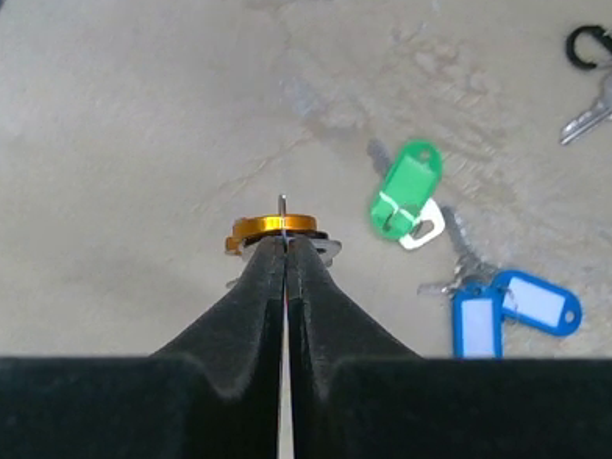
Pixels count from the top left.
If the green-tagged key @ (409, 185) were moved halfway toward the black clip, would it then be left of the black clip in the camera's view? Answer in JSON.
Answer: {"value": "yes"}
Someone facing the camera is told to glance toward the black clip. With 12 o'clock straight ahead, should they glance nearer 3 o'clock or 9 o'clock? Answer in JSON.
Answer: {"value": "9 o'clock"}
Turn the image upside down: which of the green-tagged key @ (409, 185) or the black clip would now appear higher? Answer in JSON.
Answer: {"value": "the green-tagged key"}
